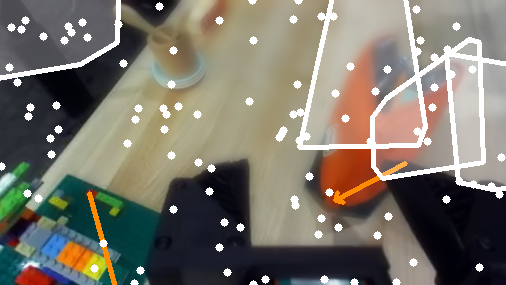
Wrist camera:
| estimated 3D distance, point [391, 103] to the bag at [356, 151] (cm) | 12.6 |
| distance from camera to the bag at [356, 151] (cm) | 27.4 |
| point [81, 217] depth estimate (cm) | 32.2 |
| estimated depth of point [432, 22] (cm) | 50.6 |
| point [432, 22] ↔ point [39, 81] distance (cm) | 140.8 |
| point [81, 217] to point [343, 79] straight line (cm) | 39.5 |
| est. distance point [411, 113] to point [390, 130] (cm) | 4.1 |
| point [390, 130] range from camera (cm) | 26.5 |
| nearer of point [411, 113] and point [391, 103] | point [411, 113] |
